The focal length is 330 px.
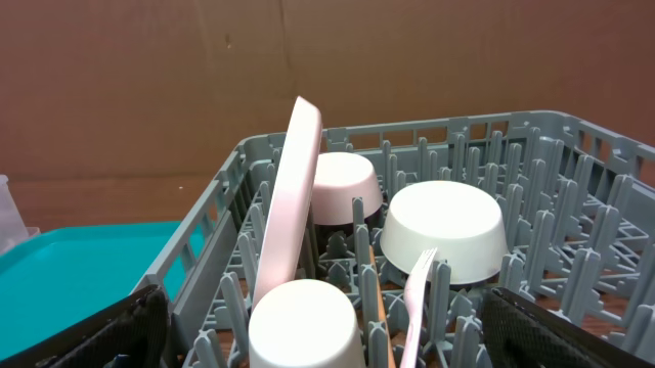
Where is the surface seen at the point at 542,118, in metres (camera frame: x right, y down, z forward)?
(0.320, -0.095, 0.483)

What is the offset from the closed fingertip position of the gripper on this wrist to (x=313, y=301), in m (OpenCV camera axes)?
(-0.006, 0.028, 0.082)

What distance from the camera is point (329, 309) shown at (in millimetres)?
171

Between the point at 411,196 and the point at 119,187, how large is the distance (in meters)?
0.597

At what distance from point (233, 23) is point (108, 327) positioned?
1.852ft

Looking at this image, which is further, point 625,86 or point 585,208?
point 625,86

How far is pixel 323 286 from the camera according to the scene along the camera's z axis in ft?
0.605

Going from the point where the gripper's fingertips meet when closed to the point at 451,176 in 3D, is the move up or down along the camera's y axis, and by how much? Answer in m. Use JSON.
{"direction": "up", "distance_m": 0.044}

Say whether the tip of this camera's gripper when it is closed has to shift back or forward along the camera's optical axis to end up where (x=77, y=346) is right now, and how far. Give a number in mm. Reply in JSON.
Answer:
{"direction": "back", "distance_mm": 34}

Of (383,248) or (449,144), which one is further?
(449,144)

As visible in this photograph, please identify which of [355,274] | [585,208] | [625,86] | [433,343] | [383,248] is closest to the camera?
[433,343]

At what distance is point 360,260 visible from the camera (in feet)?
1.149

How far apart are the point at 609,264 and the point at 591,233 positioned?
1.42 inches

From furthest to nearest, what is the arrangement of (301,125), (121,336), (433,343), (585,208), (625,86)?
1. (625,86)
2. (585,208)
3. (433,343)
4. (301,125)
5. (121,336)

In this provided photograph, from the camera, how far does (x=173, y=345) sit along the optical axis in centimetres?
26.2

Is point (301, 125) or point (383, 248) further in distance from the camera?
point (383, 248)

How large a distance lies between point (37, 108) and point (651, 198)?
39.01 inches

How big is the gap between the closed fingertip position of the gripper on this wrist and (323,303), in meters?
0.084

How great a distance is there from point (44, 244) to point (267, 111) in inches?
15.46

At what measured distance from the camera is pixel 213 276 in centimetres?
33.7

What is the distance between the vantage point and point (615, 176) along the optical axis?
1.288 feet

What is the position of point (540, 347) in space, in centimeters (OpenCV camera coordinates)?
(4.6, 3.5, 7.0)

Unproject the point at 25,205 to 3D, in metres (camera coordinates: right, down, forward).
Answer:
(-0.570, 0.044, 0.626)

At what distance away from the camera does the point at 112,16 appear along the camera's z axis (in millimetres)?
563

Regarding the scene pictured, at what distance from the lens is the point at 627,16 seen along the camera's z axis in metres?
0.472

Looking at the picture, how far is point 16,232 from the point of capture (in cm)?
48.8

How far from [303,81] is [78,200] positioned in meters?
0.479
